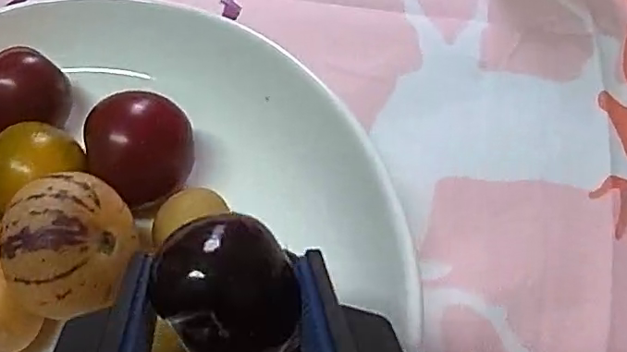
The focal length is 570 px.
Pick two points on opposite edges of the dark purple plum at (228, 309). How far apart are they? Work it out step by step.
Physical span ≈ 2.8 cm
Endpoints: (182, 345), (292, 261)
Span in pixels = √((292 − 182)² + (345 − 261)²) = 138 px
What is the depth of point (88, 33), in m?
0.234
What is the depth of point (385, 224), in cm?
16.2
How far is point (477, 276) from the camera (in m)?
0.176
